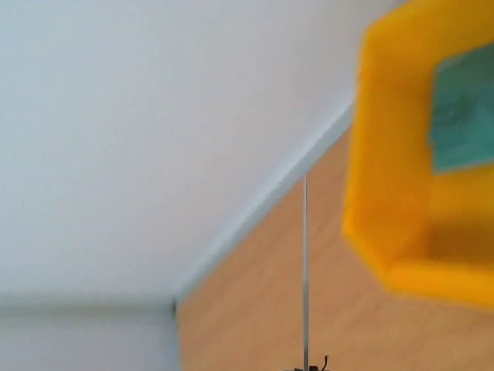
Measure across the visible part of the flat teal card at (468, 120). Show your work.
Physical span ≈ 7.7 cm
Edge pixels: (465, 166), (475, 51)
Apparent span = √((475 - 465)² + (166 - 51)²) = 115 px
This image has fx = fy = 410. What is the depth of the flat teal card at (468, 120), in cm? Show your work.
Depth = focal length × physical span / apparent span = 410 × 7.7 / 115 = 27.5 cm
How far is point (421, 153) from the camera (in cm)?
30.4
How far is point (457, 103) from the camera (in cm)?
27.9
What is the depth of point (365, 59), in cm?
27.1
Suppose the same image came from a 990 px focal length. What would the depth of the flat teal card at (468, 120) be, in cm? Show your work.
Depth = focal length × physical span / apparent span = 990 × 7.7 / 115 = 66.3 cm
